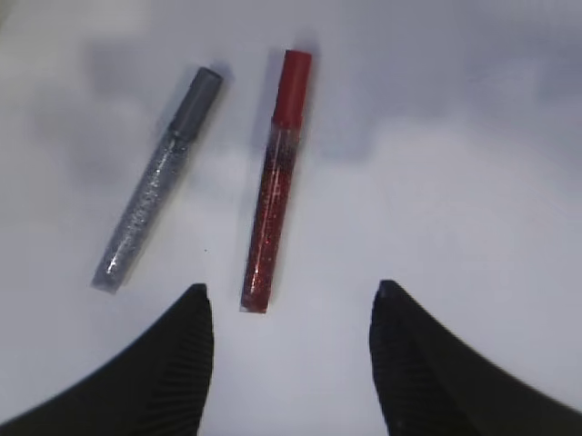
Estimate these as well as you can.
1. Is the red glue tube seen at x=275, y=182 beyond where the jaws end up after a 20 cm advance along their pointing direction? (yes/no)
no
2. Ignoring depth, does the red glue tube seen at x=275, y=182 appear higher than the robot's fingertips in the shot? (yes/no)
yes
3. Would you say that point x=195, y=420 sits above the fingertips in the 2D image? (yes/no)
no
